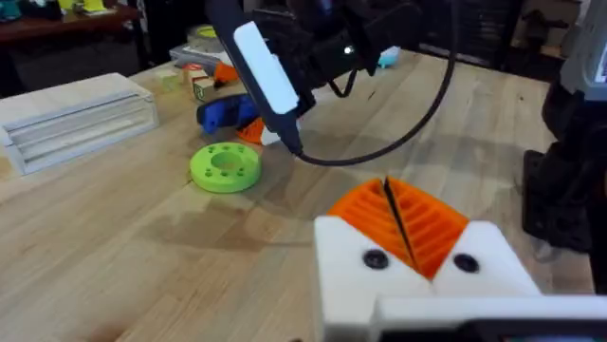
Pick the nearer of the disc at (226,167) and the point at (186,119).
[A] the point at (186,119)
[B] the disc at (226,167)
B
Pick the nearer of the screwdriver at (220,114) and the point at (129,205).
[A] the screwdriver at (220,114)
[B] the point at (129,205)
B
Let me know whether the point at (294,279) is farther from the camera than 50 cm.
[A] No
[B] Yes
A
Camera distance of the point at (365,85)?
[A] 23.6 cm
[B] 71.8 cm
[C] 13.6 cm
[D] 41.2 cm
B
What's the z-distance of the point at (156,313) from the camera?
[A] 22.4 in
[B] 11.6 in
B
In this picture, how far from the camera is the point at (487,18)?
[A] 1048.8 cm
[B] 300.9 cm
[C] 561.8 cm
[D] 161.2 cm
D
